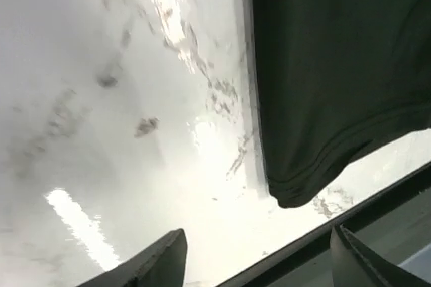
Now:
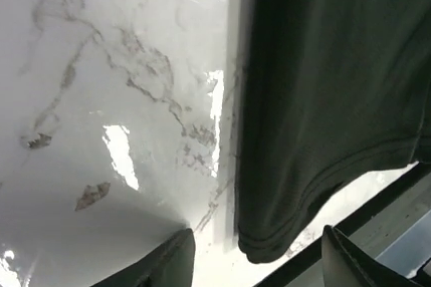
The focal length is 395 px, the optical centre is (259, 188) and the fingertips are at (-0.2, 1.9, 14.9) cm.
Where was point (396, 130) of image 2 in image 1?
[411, 94]
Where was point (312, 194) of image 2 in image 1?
[334, 151]
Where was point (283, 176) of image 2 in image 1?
[298, 130]
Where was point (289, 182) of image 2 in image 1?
[306, 137]
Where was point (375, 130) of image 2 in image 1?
[389, 94]
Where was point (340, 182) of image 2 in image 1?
[366, 141]
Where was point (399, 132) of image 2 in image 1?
[415, 96]
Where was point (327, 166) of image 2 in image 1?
[346, 126]
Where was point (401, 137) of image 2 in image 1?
[417, 101]
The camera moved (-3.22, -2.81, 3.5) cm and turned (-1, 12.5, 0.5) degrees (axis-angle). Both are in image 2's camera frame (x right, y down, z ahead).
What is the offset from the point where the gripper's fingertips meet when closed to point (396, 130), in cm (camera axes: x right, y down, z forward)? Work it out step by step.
Match in image 1: (411, 94)
Lens distortion: small
With the camera's turn undone = (411, 94) rotated by (1, -12.5, -0.5) degrees = (318, 91)
Shift in x = 318 - 396 = -78 px
Pixels from centre = 318 - 259 = 59 px
Depth = (focal length × move right - pixels from centre × move ahead) / shift = (395 × (-3.22) - 59 × 3.5) / (-78) = (-1271.9 - 206.5) / (-78) = -1478.4 / (-78) = 19.0 cm
Right of the camera = (x - centre x) × depth / focal length = (396 - 259) × 19.0 / 395 = 6.6 cm
Down from the camera = (y - centre y) × depth / focal length = (130 - 188) × 19.0 / 395 = -2.8 cm
Offset = (right, down, depth) - fingertips = (6.6, -2.8, 19.0) - (-0.2, 1.9, 14.9) = (6.8, -4.7, 4.1) cm
Is that point where the fingertips would close? no
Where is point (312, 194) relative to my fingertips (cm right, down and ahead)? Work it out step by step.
Match in image 1: (334, 151)
Lens distortion: small
With the camera's turn undone = (334, 151) rotated by (1, -12.5, -0.5) degrees = (247, 144)
Shift in x = 247 - 312 = -65 px
Pixels from centre = 247 - 259 = -12 px
Depth = (focal length × move right - pixels from centre × move ahead) / shift = (395 × (-3.22) - (-12) × 3.5) / (-65) = (-1271.9 - (-42)) / (-65) = -1229.9 / (-65) = 18.9 cm
Right of the camera = (x - centre x) × depth / focal length = (312 - 259) × 18.9 / 395 = 2.5 cm
Down from the camera = (y - centre y) × depth / focal length = (194 - 188) × 18.9 / 395 = 0.3 cm
Offset = (right, down, depth) - fingertips = (2.5, 0.3, 18.9) - (-0.2, 1.9, 14.9) = (2.7, -1.6, 4.0) cm
Is that point where the fingertips would close? no
